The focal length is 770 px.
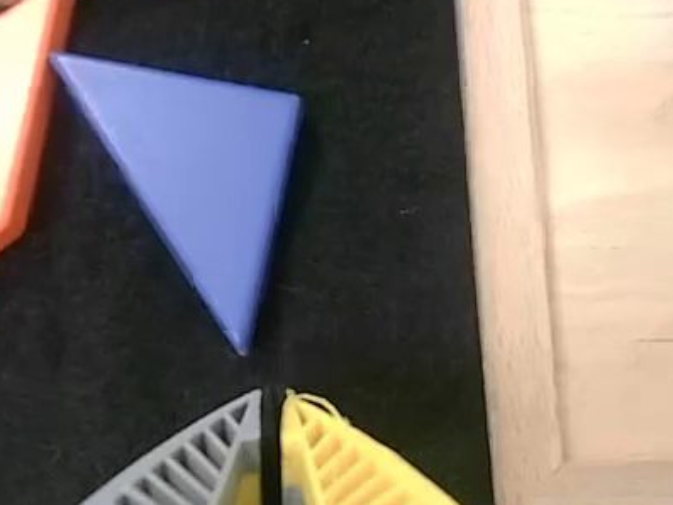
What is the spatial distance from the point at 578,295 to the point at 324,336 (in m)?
0.046

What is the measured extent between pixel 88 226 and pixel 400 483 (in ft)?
0.254

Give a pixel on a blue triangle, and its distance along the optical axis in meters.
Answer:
[197,190], 0.135 meters

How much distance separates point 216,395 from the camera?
0.453ft

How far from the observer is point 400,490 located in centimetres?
10.2

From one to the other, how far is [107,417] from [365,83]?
3.08 inches

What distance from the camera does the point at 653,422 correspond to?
134 millimetres

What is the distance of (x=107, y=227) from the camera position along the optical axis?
0.144 metres

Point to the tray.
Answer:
(668, 185)

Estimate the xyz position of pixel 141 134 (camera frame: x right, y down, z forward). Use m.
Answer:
(-0.035, -0.021, 0.138)

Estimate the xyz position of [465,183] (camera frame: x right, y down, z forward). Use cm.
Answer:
(2.4, -1.3, 14.3)

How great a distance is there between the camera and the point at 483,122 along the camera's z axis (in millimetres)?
139

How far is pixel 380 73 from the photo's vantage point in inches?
5.80

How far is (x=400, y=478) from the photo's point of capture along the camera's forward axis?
104 millimetres

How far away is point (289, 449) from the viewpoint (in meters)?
0.117

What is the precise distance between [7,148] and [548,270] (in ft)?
0.322
